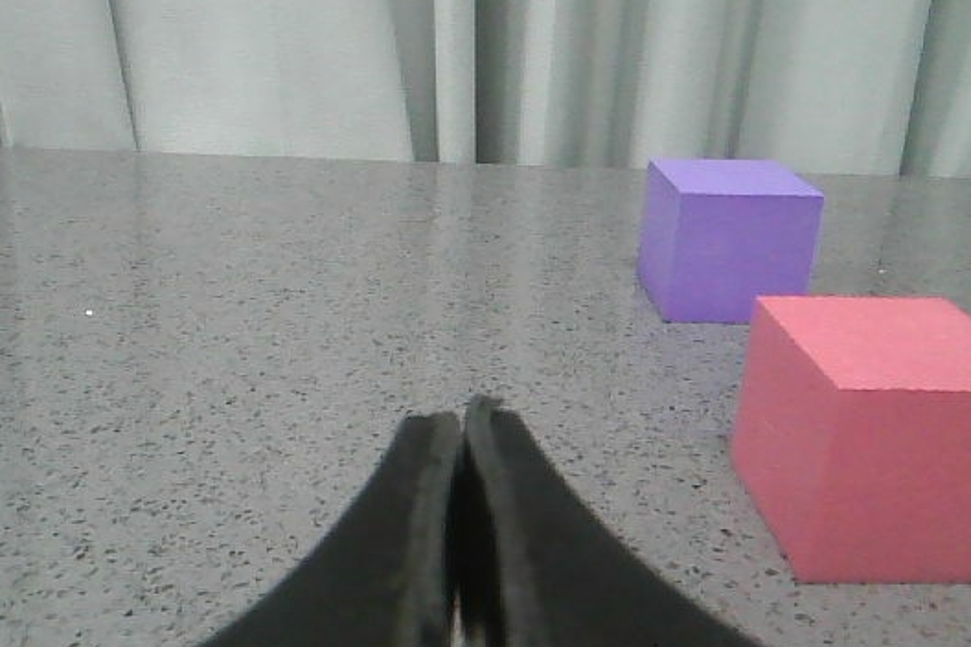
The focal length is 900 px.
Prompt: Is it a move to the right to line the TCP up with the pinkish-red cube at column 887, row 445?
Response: Yes

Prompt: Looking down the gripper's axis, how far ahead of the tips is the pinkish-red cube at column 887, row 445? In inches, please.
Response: That'd be 3.9 inches.

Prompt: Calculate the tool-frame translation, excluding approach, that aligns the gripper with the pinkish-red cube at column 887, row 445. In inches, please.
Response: It's 4.3 inches to the right and 2.0 inches down.

